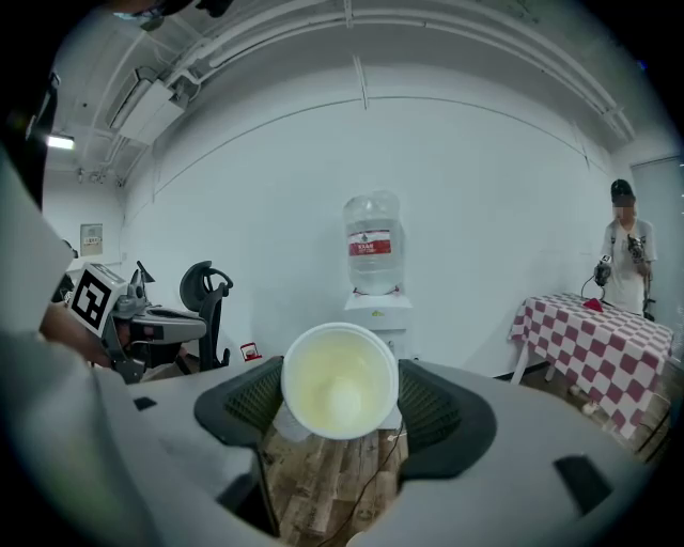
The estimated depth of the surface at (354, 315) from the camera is 66 cm.
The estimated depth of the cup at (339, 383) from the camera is 9 cm.
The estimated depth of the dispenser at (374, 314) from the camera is 64 cm.
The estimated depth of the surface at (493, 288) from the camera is 78 cm.
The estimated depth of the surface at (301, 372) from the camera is 9 cm.
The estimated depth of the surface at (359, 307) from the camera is 66 cm.
